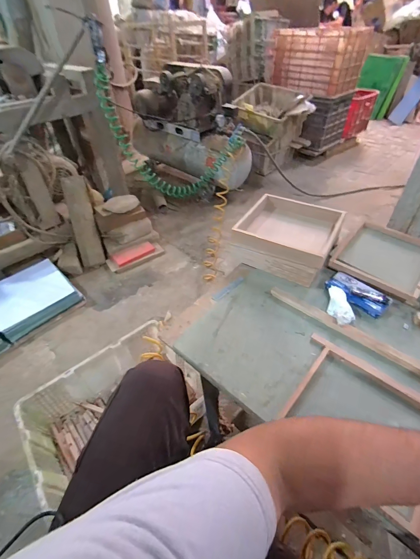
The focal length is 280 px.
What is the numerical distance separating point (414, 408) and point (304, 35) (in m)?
2.609

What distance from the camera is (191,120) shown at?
1.808 meters

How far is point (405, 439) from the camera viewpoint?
0.263m

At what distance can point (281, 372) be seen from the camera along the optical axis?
0.527 m

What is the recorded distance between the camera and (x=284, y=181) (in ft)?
6.472

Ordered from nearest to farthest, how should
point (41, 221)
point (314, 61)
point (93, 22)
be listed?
point (93, 22)
point (41, 221)
point (314, 61)

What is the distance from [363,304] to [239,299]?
269 mm

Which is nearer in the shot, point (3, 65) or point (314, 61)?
point (3, 65)

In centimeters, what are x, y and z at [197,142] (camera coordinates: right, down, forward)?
(-8.4, -90.9, 186.3)

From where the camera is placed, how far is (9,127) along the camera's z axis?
3.846 ft

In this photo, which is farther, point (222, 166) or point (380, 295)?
point (222, 166)

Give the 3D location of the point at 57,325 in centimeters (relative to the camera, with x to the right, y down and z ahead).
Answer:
(-65.3, 19.9, 120.6)

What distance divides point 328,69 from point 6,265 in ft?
8.243

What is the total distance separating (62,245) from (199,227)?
2.536 feet

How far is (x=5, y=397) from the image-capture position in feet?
3.410

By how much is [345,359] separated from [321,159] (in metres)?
2.425

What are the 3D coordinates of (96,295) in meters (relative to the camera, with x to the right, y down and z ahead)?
(-0.548, 0.078, 1.355)

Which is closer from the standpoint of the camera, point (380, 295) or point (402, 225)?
point (380, 295)

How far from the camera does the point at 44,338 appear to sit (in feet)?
3.843

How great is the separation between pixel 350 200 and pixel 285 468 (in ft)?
7.462

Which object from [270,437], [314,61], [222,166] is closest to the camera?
[270,437]

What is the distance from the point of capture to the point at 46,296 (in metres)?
1.233

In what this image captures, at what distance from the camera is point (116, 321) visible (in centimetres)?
122.0
